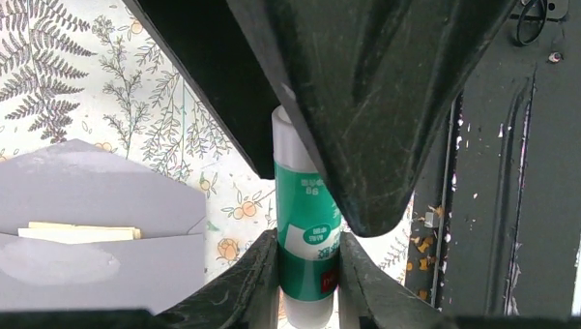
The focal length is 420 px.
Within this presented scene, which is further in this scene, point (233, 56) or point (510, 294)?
point (510, 294)

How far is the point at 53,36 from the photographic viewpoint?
0.358 metres

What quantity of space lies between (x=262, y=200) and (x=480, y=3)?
295 millimetres

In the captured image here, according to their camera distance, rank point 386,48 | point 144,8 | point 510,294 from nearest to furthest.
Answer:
point 386,48 < point 144,8 < point 510,294

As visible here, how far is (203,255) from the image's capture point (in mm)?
355

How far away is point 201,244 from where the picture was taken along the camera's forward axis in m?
0.355

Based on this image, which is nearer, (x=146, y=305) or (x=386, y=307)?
(x=386, y=307)

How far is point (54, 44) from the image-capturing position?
0.358 metres

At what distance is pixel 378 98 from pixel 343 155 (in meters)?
0.012

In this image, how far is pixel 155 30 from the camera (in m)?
0.097

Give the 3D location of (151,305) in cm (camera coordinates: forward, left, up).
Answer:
(35.6, 11.9, -12.1)

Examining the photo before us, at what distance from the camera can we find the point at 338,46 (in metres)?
0.064

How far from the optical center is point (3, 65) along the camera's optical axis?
1.177ft

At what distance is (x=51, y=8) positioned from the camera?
0.358 m

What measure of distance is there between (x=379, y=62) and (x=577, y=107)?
36.4cm

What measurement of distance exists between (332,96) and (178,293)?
33.0 centimetres

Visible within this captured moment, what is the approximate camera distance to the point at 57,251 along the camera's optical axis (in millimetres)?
357

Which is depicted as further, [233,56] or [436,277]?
[436,277]

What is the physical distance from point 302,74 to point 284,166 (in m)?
0.052

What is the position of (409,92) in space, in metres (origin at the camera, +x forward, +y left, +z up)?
(0.077, -0.022, 0.013)

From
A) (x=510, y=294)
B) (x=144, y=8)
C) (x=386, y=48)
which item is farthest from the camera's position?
(x=510, y=294)

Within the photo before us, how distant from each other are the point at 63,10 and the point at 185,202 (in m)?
0.186

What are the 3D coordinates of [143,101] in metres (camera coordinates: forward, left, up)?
(0.357, 0.122, 0.052)
